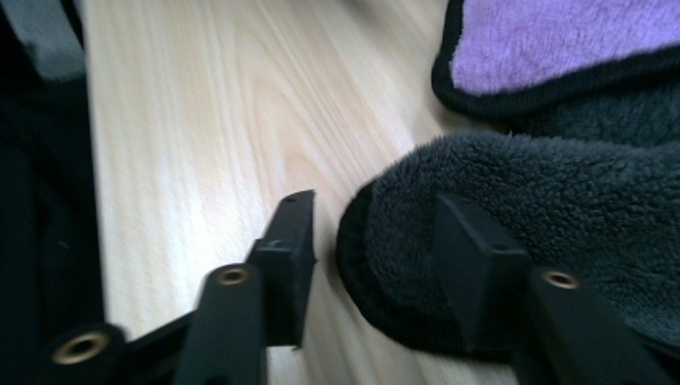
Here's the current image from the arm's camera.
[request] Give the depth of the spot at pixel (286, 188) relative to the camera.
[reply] 4.8 inches from the camera.
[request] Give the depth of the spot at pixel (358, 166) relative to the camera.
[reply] 5.0 inches from the camera.
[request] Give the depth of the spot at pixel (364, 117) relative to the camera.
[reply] 5.5 inches from the camera.
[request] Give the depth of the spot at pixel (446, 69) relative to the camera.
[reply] 5.5 inches from the camera.
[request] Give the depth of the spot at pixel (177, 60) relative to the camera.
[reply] 6.0 inches from the camera.
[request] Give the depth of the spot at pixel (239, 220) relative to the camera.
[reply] 4.5 inches from the camera.
